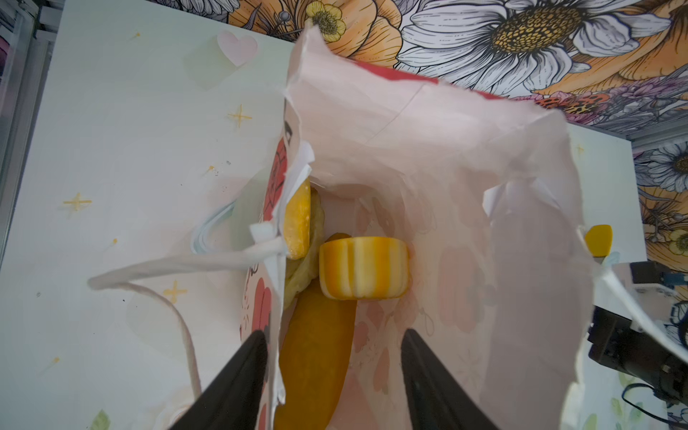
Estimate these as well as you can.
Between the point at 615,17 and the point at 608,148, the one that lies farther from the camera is the point at 608,148.
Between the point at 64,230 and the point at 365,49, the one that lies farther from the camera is the point at 365,49.
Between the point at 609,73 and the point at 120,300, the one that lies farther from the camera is the point at 609,73.
